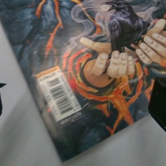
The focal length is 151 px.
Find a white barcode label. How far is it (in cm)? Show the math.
Location: (59, 94)
Edge pixels: (45, 70), (69, 115)
Size in pixels = √((69 − 45)² + (115 − 70)²) = 51 px
Physical size ≈ 4.3 cm
Depth = focal length × physical size ÷ size in pixels = 151 × 4.3 ÷ 51 = 12.7 cm
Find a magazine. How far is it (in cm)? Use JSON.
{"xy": [99, 72], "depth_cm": 13.2}
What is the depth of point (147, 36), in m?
0.14
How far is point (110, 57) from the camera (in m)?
0.14
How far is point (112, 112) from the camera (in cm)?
12.1
